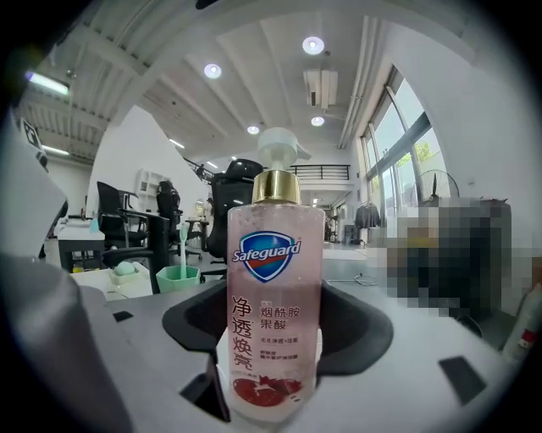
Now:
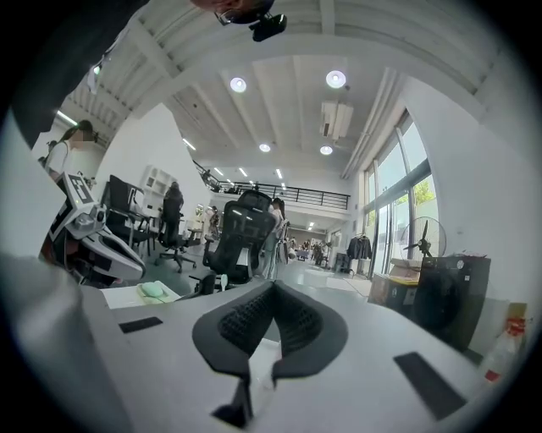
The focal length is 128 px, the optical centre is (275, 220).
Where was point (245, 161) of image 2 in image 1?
[236, 148]
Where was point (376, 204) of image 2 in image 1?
[378, 168]
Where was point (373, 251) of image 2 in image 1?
[381, 218]
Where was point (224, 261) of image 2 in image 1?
[221, 242]
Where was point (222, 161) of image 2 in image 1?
[213, 153]
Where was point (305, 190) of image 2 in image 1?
[303, 167]
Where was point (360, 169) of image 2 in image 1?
[356, 136]
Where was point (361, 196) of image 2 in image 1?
[361, 164]
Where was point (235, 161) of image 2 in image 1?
[226, 150]
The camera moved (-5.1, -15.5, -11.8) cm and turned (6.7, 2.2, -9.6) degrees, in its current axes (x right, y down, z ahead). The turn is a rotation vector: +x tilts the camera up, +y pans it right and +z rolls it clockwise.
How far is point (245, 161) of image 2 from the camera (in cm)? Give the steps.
Match in image 1: (236, 148)
Lens distortion: too large to triangulate
Depth by eye ≈ 738.5 cm
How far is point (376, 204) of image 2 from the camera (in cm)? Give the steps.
Match in image 1: (378, 168)
Lens distortion: too large to triangulate
Depth by eye ≈ 401.5 cm
